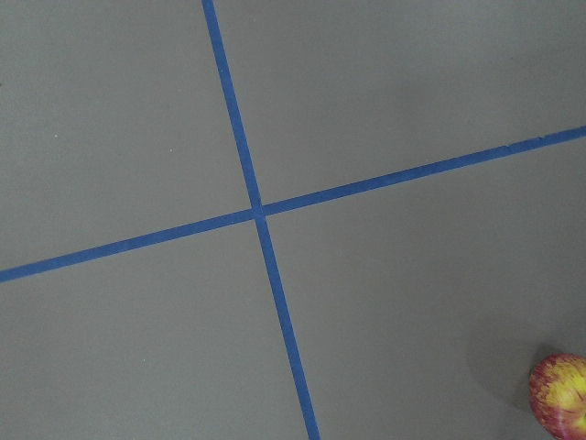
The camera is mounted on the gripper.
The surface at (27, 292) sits 369 mm from the camera.
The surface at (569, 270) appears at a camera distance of 373 mm.
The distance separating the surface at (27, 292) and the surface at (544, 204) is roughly 459 mm.
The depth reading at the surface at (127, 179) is 372 mm.
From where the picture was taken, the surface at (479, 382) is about 371 mm away.
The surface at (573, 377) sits 324 mm from the camera.
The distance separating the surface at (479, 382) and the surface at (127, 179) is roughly 354 mm.
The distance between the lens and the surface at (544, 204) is 375 mm.
